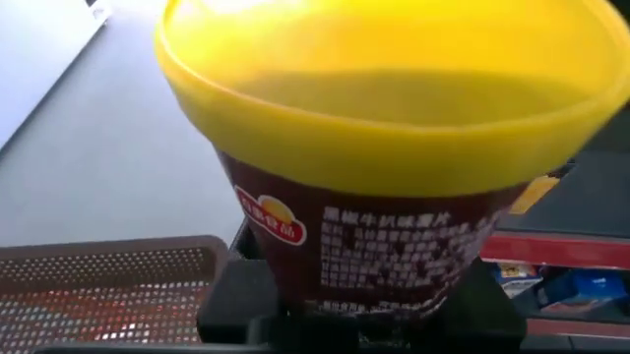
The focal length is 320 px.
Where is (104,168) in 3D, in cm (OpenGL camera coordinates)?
(-102.1, 6.7, -161.2)

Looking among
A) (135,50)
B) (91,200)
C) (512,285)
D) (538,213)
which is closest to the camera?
(538,213)

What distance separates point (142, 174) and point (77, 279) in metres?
1.24

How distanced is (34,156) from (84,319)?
5.309ft

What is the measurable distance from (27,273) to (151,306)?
175 mm

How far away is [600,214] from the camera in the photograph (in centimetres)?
43.7

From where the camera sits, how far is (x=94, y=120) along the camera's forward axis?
1789 millimetres

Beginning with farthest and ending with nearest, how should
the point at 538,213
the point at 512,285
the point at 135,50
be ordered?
1. the point at 135,50
2. the point at 512,285
3. the point at 538,213

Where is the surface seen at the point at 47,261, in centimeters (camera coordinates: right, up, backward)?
(-35.7, -10.6, -44.2)

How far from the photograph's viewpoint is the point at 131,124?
177.3cm

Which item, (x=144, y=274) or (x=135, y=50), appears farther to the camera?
(x=135, y=50)

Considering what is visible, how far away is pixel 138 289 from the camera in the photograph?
47.6 centimetres

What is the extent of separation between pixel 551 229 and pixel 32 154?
2109mm

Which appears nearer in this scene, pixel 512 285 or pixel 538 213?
pixel 538 213

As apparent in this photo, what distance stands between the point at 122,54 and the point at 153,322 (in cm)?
218.6

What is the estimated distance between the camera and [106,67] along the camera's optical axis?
203.1 centimetres

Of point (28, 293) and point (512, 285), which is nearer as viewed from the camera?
point (28, 293)

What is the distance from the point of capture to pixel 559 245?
42.3 centimetres

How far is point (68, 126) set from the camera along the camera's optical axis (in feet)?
5.78

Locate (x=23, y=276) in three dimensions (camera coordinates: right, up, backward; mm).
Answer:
(-403, -132, -458)

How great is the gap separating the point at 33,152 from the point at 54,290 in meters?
1.58

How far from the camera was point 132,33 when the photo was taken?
2.23m

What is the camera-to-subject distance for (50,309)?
18.63 inches
